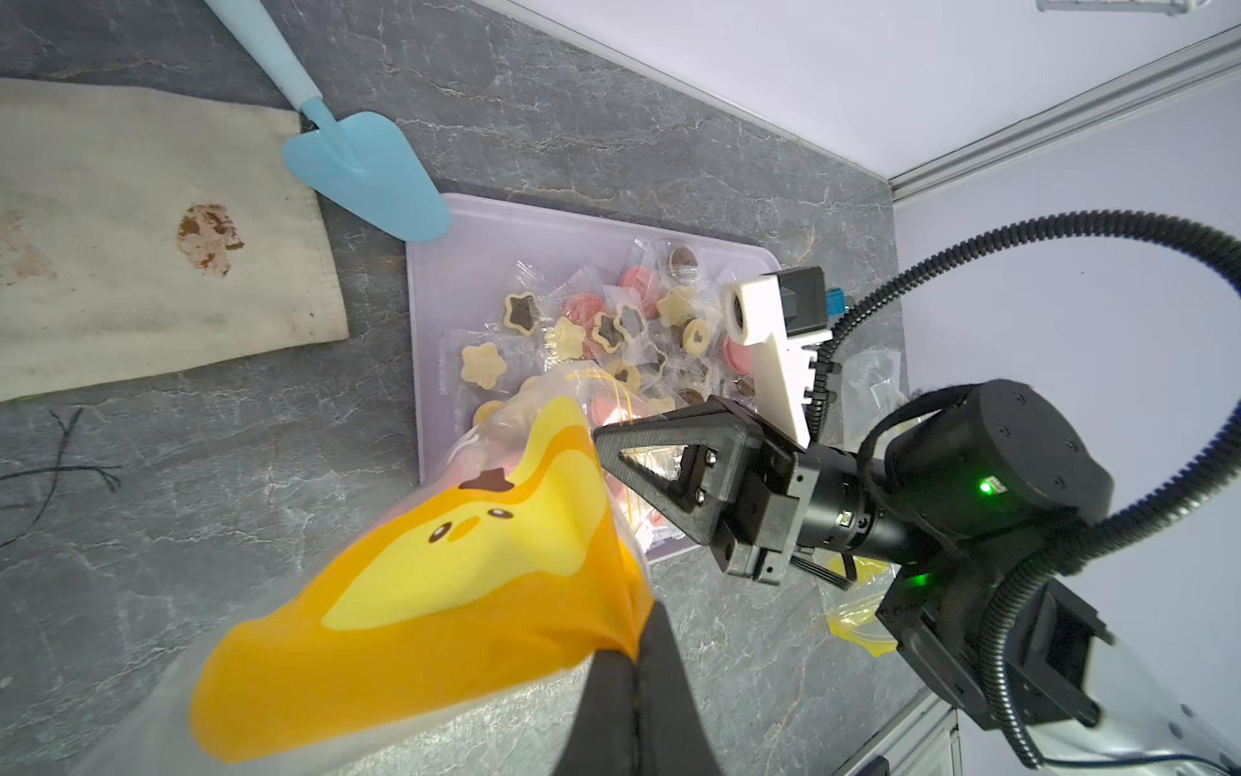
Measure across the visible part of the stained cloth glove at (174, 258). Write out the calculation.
Real size ≈ 13.5 cm
Edges: (174, 94), (174, 371)
Size in pixels = 371 − 94 = 277 px
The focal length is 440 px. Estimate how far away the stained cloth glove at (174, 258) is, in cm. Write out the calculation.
Depth = focal length × real size ÷ size in pixels = 440 × 13.5 ÷ 277 = 21.4 cm
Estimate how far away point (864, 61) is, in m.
0.455
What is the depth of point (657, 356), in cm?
37.5
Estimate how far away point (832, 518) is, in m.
0.224
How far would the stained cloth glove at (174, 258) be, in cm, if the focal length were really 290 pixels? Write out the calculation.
Depth = focal length × real size ÷ size in pixels = 290 × 13.5 ÷ 277 = 14.1 cm
